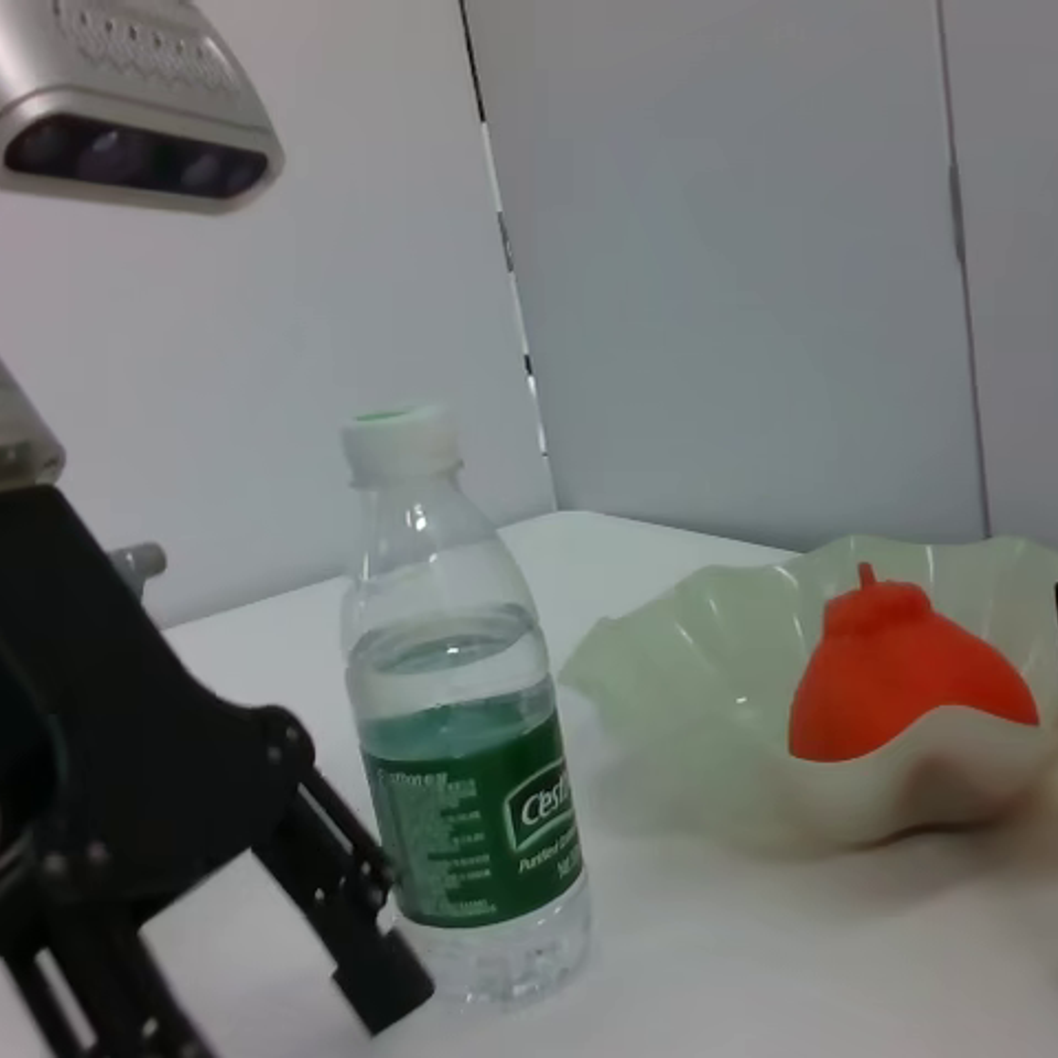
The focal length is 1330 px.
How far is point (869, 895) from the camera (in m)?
0.428
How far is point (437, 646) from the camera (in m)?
0.380
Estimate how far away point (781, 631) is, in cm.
59.1
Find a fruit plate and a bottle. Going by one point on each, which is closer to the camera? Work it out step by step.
Fruit plate: pixel (688, 677), depth: about 57.0 cm
Bottle: pixel (444, 644), depth: about 38.0 cm
Comparison: 38.0 < 57.0
Closer to the camera: bottle
